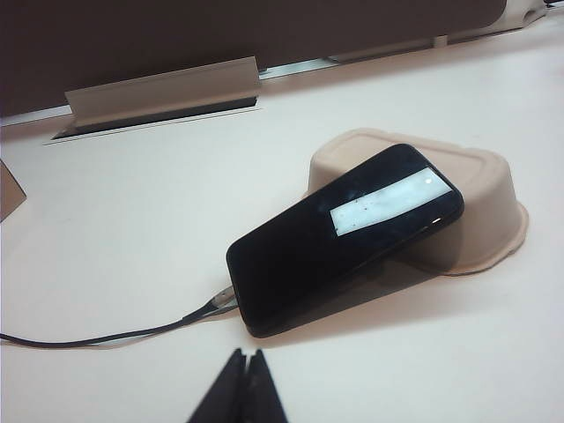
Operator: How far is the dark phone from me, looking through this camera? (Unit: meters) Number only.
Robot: 0.266
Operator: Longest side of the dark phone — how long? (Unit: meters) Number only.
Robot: 0.161
